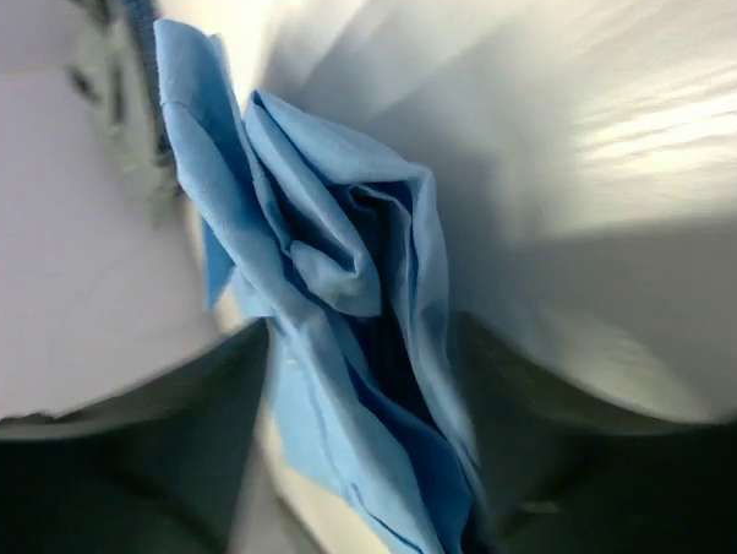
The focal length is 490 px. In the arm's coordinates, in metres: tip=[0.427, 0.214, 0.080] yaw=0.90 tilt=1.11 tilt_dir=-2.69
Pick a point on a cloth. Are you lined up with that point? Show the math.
Cloth: pixel (322, 229)
Going straight down, the gripper lands at: (363, 325)
Offset right in the picture: about -0.011 m
Offset up in the picture: about 0.030 m
Picture right, in the arm's axes = (cos(yaw), sin(yaw)) = (cos(0.90), sin(0.90)) = (0.622, 0.783)
Picture up, in the arm's axes = (-sin(yaw), cos(yaw)) = (-0.783, 0.622)
Move = offset right * picture right + offset up * picture up = -0.011 * (0.622, 0.783) + 0.030 * (-0.783, 0.622) = (-0.030, 0.010) m
Target = tip + move = (0.427, 0.214) + (-0.030, 0.010) = (0.397, 0.224) m
Length of the move = sqrt((-0.030)^2 + 0.010^2) = 0.032 m
Lined up (within 0.02 m)? 0.032 >= 0.02, so no
